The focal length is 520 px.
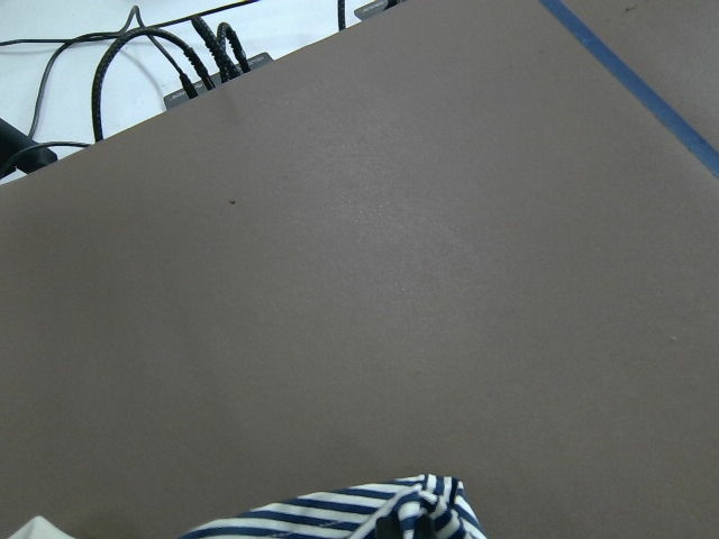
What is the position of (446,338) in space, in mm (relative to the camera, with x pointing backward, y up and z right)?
(-227, -31, 37)

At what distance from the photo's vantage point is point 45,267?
0.262 m

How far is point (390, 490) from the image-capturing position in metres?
0.196

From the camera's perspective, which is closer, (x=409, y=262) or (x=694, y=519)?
(x=694, y=519)

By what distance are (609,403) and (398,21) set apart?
24.3 centimetres

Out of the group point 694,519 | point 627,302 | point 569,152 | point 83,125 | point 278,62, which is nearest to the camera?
point 694,519

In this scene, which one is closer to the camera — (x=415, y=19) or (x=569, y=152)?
(x=569, y=152)

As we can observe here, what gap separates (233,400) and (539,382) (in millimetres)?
130

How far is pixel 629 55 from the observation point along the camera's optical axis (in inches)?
11.30

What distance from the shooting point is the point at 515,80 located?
0.287 m

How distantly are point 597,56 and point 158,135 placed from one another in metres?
0.249

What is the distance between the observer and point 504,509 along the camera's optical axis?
0.196 metres

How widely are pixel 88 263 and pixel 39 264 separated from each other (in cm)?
2.6

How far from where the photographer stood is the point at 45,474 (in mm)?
215

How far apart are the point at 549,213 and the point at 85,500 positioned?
0.782 feet

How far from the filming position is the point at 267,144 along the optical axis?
28.3cm

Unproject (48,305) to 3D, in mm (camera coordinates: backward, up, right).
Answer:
(-252, -19, -151)

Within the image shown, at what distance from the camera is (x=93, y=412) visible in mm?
225

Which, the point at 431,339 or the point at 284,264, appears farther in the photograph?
the point at 284,264

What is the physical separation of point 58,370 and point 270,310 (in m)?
0.099

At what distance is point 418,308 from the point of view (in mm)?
235

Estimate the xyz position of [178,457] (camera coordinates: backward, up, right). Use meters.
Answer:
(-0.214, -0.078, -0.075)

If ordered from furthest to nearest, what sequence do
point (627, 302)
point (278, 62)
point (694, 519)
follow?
point (278, 62)
point (627, 302)
point (694, 519)
